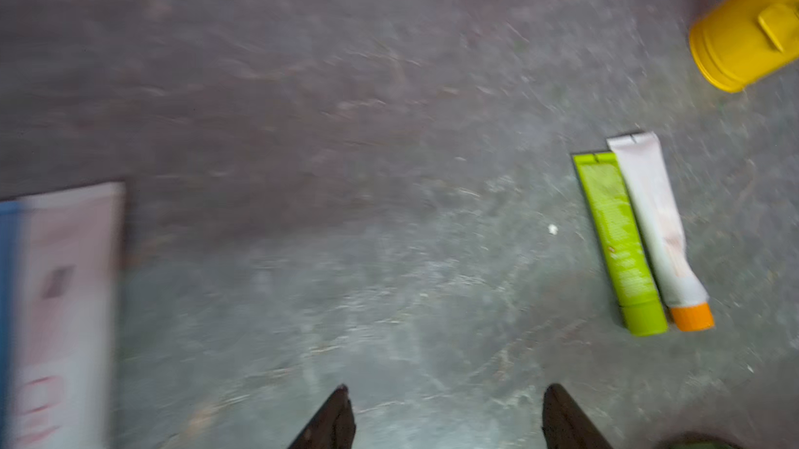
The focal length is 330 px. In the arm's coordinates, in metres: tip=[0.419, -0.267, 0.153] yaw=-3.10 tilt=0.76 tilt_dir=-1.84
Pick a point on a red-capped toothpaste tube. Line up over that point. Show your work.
Red-capped toothpaste tube: at (61, 331)
Spot straight below the gripper: (392, 347)
Error right in the image ≈ -0.172 m
Error up in the image ≈ 0.015 m
Image right, in the arm's axes = (cos(yaw), sin(yaw)) = (cos(-3.10), sin(-3.10)) = (-0.999, -0.042)
Image up, in the arm's axes = (-sin(yaw), cos(yaw)) = (0.042, -0.999)
Move = error right × image right + error up × image up = -0.172 × (-0.999, -0.042) + 0.015 × (0.042, -0.999) = (0.172, -0.008) m
New position = tip + move = (0.419, -0.267) + (0.172, -0.008) = (0.591, -0.275) m
Distance to move = √(0.172² + (-0.008)²) = 0.172 m
Lined up before the move (within 0.02 m)? 0.172 ≥ 0.02, so no
